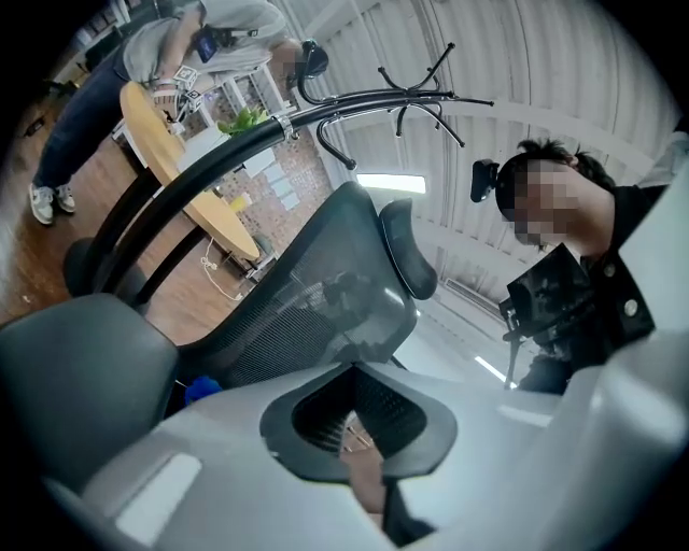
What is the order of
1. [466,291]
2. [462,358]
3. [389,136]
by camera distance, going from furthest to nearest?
[462,358] → [466,291] → [389,136]

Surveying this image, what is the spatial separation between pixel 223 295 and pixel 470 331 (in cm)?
409.8

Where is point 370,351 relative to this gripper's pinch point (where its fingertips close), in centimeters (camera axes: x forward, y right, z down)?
(32.2, 5.3, 15.4)

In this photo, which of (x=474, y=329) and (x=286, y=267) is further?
(x=474, y=329)

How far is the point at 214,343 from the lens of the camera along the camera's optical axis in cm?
20.3

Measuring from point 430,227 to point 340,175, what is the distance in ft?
5.767

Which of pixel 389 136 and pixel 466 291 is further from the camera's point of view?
pixel 466 291

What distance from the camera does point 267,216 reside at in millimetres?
2303

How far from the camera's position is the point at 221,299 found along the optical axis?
4.706 ft

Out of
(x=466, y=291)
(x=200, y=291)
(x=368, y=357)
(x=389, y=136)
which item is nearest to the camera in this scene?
(x=368, y=357)

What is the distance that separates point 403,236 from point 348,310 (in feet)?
0.841

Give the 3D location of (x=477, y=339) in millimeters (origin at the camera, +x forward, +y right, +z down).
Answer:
(2681, 2603, 1257)

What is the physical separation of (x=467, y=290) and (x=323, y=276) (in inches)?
109.68

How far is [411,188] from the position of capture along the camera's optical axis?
1.577 metres

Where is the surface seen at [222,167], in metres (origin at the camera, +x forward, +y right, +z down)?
(0.195, -0.207, -0.181)

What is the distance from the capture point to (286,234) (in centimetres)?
263.0

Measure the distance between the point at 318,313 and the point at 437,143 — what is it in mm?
2216

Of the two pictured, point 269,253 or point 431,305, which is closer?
point 269,253

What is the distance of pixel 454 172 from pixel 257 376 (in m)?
2.346

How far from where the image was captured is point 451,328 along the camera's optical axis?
324.6 cm

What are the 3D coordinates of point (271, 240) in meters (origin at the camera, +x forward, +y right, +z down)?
(2.508, -1.276, -0.617)

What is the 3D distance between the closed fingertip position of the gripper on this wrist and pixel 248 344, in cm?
21.8

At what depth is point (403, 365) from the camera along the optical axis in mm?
3536

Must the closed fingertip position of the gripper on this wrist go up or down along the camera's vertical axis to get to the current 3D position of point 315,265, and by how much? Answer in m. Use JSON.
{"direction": "up", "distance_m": 0.076}

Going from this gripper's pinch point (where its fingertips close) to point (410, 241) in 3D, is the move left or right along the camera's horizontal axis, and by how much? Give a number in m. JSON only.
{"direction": "right", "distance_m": 0.179}

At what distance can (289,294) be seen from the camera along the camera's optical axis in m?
0.267

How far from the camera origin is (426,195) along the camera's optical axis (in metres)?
2.018
